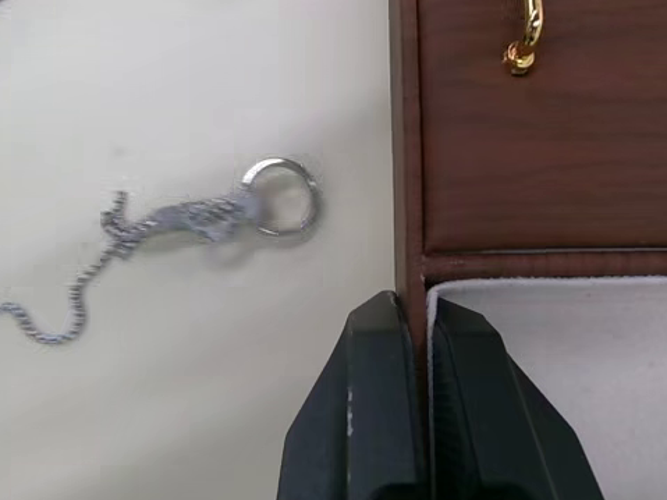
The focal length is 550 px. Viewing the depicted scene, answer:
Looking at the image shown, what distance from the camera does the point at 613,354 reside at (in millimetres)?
94

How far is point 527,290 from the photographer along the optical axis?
9.1 cm

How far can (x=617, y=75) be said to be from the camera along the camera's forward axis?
89mm

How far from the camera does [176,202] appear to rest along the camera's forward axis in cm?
15.8

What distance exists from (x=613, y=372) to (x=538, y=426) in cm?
3.7

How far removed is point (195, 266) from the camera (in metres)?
0.154

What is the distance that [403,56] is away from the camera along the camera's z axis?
89mm

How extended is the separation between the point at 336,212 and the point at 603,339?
83 mm

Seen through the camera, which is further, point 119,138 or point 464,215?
point 119,138

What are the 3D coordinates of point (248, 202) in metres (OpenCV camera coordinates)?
(-0.024, -0.013, 0.156)

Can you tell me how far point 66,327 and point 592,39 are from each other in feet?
0.478

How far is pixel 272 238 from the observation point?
15.5 cm

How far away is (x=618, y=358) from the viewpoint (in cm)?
9.4

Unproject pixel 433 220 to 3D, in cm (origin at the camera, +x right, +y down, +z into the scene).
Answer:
(1.6, -0.5, 8.6)

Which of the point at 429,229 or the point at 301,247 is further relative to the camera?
the point at 301,247

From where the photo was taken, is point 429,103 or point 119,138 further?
point 119,138

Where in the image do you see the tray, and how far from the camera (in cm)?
(620, 127), 8.8 cm
